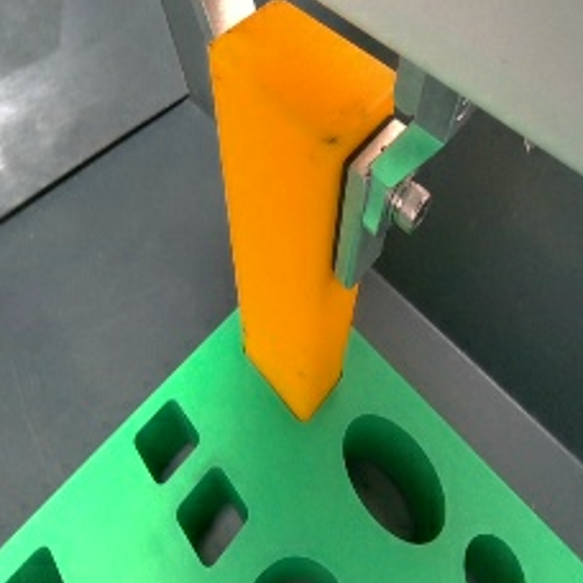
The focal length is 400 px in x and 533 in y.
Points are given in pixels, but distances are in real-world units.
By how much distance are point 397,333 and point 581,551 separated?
13.9 cm

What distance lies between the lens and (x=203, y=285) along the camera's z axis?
31.8 cm

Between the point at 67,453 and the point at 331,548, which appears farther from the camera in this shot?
the point at 67,453

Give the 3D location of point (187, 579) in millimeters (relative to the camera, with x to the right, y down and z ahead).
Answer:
(-47, 98, 180)

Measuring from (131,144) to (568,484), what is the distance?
418mm

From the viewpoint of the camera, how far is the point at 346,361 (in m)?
0.232

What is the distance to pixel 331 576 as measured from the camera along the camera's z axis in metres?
0.186

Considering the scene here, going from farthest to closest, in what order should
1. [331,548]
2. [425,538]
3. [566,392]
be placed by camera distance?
[566,392] > [425,538] > [331,548]

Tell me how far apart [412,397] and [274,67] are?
15.7 centimetres

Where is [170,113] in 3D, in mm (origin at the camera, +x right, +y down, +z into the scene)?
(-131, -144, 422)

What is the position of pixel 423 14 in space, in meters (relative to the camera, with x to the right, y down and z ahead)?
(0.022, -0.035, 0.067)

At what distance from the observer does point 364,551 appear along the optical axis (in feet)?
0.613

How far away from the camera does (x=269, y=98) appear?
0.378 feet

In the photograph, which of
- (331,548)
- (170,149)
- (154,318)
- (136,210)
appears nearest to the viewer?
(331,548)

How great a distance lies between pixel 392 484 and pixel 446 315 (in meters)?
0.102

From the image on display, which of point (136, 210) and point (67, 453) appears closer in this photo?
point (67, 453)

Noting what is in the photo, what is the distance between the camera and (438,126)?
0.104m

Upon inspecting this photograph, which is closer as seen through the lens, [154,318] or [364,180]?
[364,180]

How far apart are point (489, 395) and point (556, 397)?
3.8 centimetres

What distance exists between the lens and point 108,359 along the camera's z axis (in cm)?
28.7

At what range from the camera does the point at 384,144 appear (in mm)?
115

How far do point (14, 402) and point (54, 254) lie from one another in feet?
0.338

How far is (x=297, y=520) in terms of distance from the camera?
0.193m
